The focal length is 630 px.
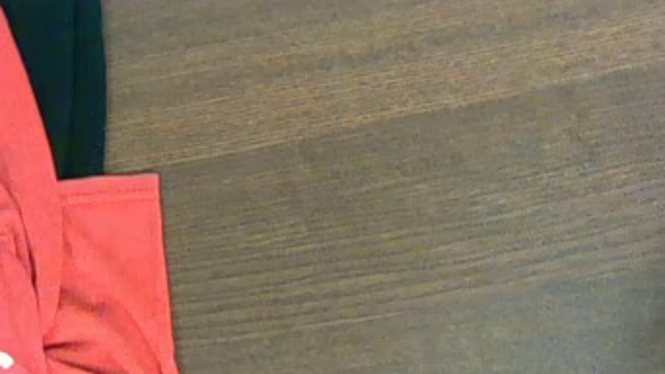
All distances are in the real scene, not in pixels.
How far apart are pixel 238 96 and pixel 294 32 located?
1.95 inches

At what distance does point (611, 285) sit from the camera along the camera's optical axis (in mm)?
350

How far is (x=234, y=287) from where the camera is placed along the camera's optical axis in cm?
34.5

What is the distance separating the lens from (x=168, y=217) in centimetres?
35.0

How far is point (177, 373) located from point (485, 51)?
0.246 meters

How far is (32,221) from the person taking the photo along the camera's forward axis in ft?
1.073

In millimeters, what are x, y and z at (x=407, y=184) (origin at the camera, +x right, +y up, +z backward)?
(40, 1, -356)

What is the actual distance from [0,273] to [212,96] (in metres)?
0.152

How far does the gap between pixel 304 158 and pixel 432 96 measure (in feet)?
0.260

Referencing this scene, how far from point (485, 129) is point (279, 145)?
0.114 meters

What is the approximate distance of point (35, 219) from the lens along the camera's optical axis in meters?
0.328

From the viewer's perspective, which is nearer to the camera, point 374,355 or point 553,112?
point 374,355

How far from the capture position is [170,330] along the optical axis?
1.103 feet

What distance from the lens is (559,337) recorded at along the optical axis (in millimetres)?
345

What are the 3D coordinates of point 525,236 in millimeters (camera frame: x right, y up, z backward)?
(102, -27, -353)

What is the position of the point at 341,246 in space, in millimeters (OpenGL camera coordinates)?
(4, -33, -350)

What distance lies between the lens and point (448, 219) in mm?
354

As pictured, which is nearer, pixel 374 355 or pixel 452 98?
pixel 374 355

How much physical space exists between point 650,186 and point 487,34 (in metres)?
0.119

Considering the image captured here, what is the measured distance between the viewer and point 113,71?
36.3cm
